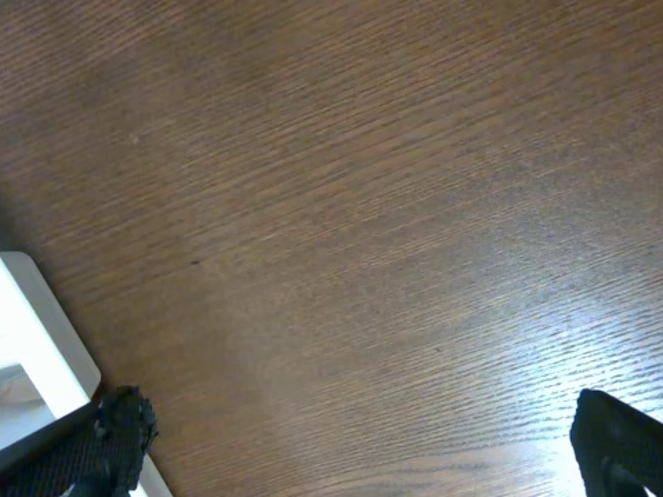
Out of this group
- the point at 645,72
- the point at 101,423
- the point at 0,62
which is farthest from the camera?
the point at 0,62

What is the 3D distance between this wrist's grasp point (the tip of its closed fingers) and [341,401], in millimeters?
161

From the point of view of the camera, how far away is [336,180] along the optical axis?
21.8cm

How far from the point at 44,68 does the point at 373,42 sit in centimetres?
15.5

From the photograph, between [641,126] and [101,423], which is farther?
[641,126]

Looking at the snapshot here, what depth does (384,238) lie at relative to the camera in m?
0.223

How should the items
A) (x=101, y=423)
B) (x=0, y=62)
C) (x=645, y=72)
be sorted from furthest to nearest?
1. (x=0, y=62)
2. (x=645, y=72)
3. (x=101, y=423)

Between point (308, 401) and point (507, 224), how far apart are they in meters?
0.142

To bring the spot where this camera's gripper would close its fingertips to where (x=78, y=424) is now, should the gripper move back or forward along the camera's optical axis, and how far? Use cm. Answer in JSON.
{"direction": "back", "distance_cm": 1.8}

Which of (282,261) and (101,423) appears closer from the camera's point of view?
(101,423)

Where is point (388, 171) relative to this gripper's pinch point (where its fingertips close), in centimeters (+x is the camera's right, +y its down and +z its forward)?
(2.3, -7.1, 12.0)

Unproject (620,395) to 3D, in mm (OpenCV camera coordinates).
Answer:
(158, 80, 234)

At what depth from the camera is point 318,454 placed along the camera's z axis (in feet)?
0.843

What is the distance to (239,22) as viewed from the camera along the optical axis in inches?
8.06

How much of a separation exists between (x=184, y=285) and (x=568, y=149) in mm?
202

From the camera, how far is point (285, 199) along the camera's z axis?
22.3 cm

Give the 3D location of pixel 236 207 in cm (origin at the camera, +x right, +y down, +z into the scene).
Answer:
(-4.6, -2.0, 22.6)

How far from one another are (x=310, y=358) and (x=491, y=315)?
3.87 inches

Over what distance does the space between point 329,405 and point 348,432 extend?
0.021 meters

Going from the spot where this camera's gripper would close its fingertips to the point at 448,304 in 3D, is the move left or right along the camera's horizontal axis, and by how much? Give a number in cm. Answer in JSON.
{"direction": "right", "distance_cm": 5.5}

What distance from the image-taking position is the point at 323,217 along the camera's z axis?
22.3 centimetres

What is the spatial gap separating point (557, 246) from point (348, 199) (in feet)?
0.350

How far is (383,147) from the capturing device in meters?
0.212

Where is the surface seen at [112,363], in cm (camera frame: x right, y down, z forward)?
(-12.0, 6.3, 25.2)

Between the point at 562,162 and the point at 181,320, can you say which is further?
the point at 181,320

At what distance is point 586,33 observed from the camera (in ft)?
0.633

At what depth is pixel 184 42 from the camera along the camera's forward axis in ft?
0.685
